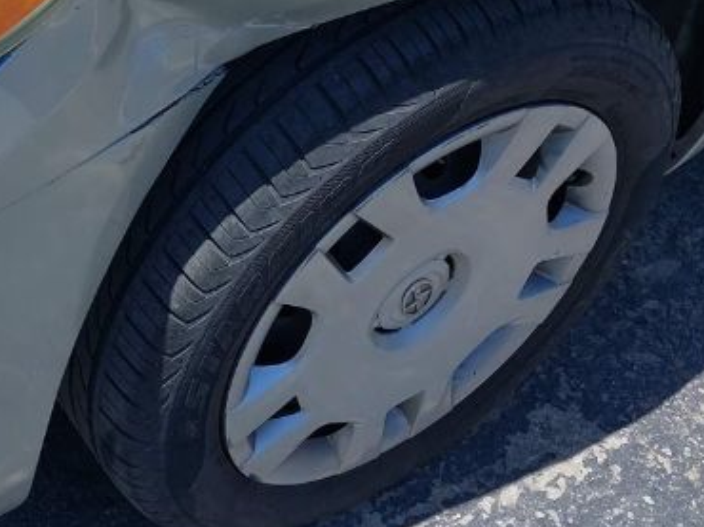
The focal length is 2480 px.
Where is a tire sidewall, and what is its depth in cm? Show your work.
Location: (345, 189)
Endpoints: (181, 505), (619, 25)
Span in pixels = √((619 − 181)² + (505 − 25)²) = 650 px
True span ≈ 52.2 cm
Distance from the camera = focal length × true span / span in pixels = 2480 × 52.2 / 650 = 199.2 cm
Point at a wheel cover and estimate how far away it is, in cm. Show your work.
Location: (419, 295)
Endpoints: (240, 467), (602, 124)
Span in pixels = √((602 − 240)² + (467 − 124)²) = 499 px
True span ≈ 41.8 cm
Distance from the camera = focal length × true span / span in pixels = 2480 × 41.8 / 499 = 207.7 cm
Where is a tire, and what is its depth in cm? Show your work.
Location: (318, 189)
Endpoints: (107, 468), (632, 0)
Span in pixels = √((632 − 107)² + (468 − 0)²) = 703 px
True span ≈ 55.1 cm
Distance from the camera = focal length × true span / span in pixels = 2480 × 55.1 / 703 = 194.4 cm
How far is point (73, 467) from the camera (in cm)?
233.0
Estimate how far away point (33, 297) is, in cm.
181.7
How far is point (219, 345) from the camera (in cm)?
195.4
